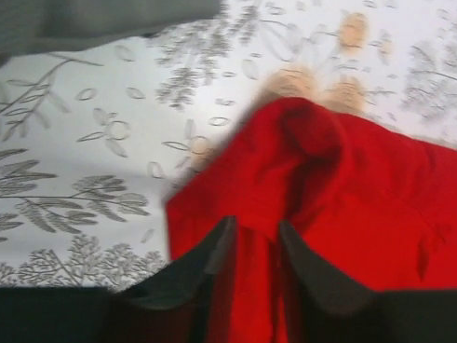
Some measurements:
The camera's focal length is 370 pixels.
Input: How much more forward travel do the fingers need to be level with the red cloth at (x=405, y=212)? Give it in centimetres.
Output: 8.0 centimetres
Input: how far left or right do the fingers have to go to be in line with the red cloth
Give it in centimetres.
Output: right by 11.4 centimetres
